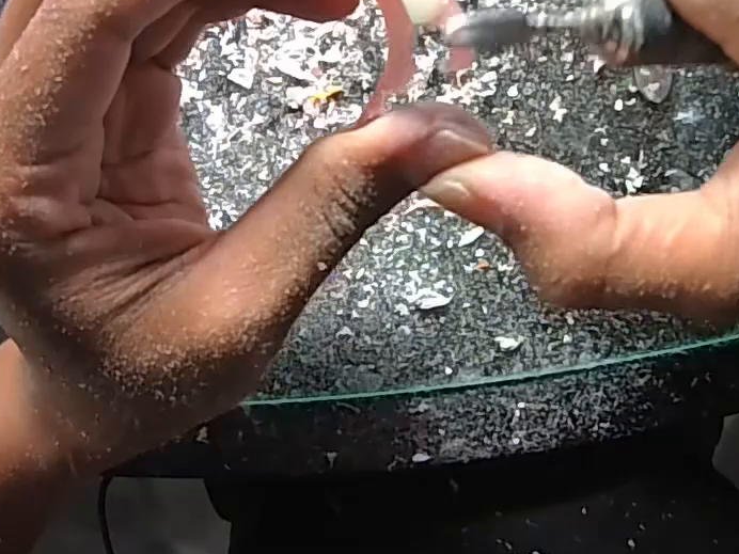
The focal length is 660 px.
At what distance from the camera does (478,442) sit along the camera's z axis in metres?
0.236

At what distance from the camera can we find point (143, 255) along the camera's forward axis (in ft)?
0.367

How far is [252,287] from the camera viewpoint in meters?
0.112

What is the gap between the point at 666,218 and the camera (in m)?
0.103

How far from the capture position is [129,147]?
13.0 cm

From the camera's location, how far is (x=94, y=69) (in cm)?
8.7

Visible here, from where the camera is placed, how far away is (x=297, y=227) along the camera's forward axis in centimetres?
11.1

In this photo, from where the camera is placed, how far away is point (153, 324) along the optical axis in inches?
4.44

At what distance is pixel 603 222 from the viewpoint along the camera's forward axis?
0.328ft
